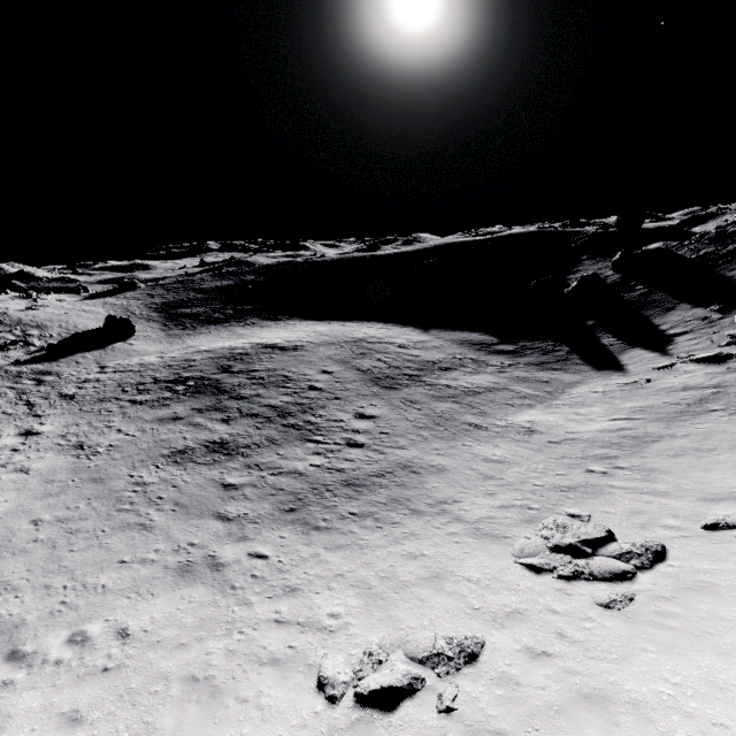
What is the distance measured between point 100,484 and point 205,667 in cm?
1193

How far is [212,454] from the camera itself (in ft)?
61.3

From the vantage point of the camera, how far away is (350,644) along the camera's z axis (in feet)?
27.2

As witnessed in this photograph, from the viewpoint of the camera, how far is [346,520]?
44.3 ft

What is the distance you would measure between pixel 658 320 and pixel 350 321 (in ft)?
101

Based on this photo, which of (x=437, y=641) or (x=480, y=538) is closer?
(x=437, y=641)

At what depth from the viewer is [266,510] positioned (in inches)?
567

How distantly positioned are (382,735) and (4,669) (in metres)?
8.84

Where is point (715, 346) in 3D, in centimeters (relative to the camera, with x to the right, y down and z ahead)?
(2074, -127, 2194)

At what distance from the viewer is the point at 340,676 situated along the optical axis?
24.3ft

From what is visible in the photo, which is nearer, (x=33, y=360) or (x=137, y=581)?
(x=137, y=581)

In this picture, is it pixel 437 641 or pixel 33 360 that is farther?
pixel 33 360

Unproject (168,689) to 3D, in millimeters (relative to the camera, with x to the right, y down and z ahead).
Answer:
(-4121, 6639, 7602)

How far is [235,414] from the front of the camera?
22.8 meters

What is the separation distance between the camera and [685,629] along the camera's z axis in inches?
284

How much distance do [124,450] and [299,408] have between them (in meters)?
9.45

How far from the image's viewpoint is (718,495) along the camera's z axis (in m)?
11.5

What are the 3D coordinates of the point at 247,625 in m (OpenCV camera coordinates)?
(-3.01, 6.43, 9.21)

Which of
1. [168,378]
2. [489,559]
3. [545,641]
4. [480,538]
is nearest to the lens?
[545,641]

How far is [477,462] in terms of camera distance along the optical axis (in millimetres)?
16719

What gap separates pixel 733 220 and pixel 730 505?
137 feet

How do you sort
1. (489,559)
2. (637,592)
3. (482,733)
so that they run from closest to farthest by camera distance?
(482,733) < (637,592) < (489,559)

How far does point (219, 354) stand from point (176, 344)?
9.63 meters
